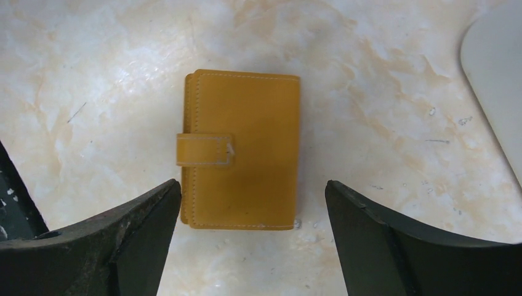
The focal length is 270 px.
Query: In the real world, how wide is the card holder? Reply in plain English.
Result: For the card holder, the width is 80 millimeters.
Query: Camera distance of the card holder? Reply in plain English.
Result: The card holder appears at a camera distance of 174 millimeters.
